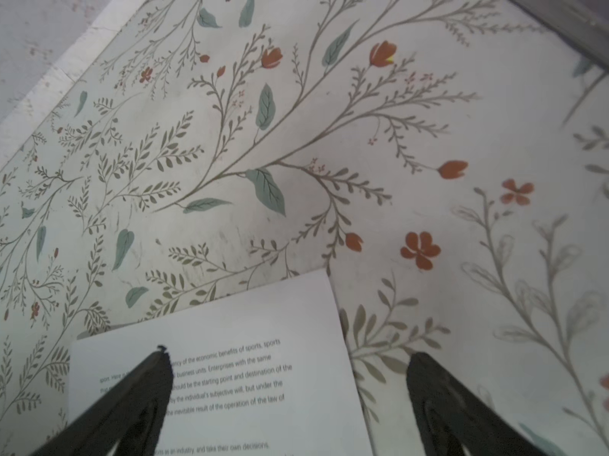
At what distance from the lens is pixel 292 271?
0.15 metres

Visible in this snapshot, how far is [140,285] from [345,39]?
0.690 ft

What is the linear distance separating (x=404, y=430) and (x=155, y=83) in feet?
0.93

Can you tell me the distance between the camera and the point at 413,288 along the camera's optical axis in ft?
0.41

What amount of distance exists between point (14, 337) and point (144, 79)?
0.25 meters

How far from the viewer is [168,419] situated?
0.516 feet

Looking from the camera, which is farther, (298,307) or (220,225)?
(220,225)

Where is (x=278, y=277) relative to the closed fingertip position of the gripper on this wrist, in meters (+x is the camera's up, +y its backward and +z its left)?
(0.021, -0.053, 0.009)

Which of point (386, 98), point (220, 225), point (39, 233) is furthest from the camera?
point (39, 233)

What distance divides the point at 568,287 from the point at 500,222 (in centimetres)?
3.2

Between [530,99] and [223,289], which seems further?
[223,289]

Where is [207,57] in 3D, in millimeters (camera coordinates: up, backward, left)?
(128, -196, 78)

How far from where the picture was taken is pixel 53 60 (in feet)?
0.90

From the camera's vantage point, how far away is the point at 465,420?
69 millimetres

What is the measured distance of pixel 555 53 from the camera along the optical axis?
122mm

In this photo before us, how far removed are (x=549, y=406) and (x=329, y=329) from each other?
0.09 meters

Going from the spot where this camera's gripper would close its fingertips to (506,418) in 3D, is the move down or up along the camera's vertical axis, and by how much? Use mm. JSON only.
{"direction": "down", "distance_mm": 23}

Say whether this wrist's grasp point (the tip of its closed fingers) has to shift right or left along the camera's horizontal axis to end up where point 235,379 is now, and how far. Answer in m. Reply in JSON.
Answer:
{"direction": "left", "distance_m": 0.034}

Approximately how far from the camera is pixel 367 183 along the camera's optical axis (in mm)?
140

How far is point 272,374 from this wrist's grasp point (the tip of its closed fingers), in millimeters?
54

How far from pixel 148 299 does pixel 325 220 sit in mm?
138

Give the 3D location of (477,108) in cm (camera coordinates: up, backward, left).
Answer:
(5.5, -12.8, -8.5)

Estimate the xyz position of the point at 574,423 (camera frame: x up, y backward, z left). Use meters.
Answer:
(-0.068, -0.102, -0.100)

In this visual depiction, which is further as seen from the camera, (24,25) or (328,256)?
(24,25)

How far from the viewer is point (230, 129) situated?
6.98 inches

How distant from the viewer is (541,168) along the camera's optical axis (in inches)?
4.59

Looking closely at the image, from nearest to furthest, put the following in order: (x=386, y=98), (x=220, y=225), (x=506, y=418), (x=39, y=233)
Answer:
(x=506, y=418) < (x=386, y=98) < (x=220, y=225) < (x=39, y=233)
